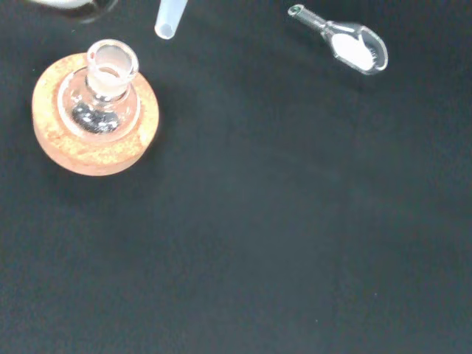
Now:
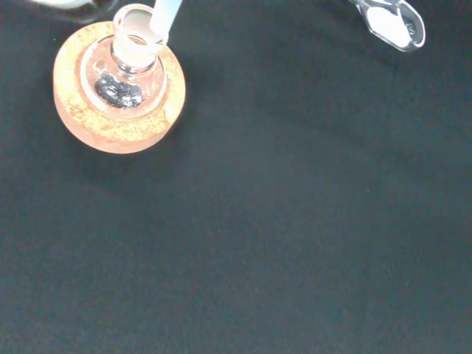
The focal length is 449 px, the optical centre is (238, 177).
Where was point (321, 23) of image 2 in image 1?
[288, 49]
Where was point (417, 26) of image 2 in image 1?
[379, 50]
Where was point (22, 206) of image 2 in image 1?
[3, 227]
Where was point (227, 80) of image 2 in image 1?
[200, 104]
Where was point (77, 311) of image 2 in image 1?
[56, 327]
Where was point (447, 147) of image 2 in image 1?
[410, 163]
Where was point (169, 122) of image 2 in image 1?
[143, 146]
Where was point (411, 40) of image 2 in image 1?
[374, 63]
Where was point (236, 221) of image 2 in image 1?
[209, 237]
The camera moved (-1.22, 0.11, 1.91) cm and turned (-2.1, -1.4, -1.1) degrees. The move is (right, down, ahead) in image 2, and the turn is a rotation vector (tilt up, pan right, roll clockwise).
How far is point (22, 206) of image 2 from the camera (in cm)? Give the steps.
In image 1: (3, 227)
Lens distortion: small
Corrected for the turn = (3, 227) rotated by (2.1, 1.4, 1.1) degrees = (17, 206)
Parallax in x = 17 − 22 = -5 px, too small to triangulate
Depth by eye ≈ 27.0 cm
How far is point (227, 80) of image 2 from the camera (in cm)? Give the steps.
In image 1: (200, 104)
Lens distortion: small
Corrected for the turn = (200, 104) rotated by (2.1, 1.4, 1.1) degrees = (212, 87)
Parallax in x = 212 − 227 = -15 px
Pixels from centre = 212 − 238 = -26 px
Depth = (focal length × move right − pixels from centre × move ahead) ÷ parallax = (449 × (-1.22) − (-26) × 1.91) ÷ (-15) = (-547.78 − (-49.66)) ÷ (-15) = -498.12 ÷ (-15) = 33.2 cm
